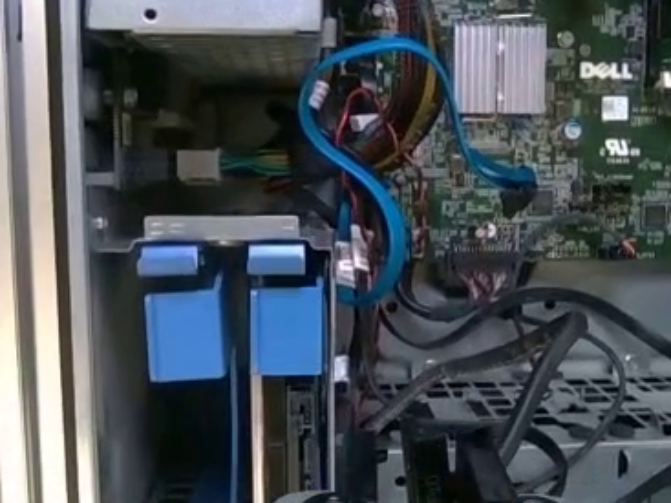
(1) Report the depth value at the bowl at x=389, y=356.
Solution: I can't tell, because I don't see any bowl.
(2) How far apart, point to point, are the spot at x=500, y=46 and the spot at x=412, y=233?
Solution: about 9.7 centimetres
(3) Let me know the depth of the spot at x=286, y=359.
Solution: about 21.4 centimetres
(4) Can you see the motherboard? (Y/N)
Solution: Y
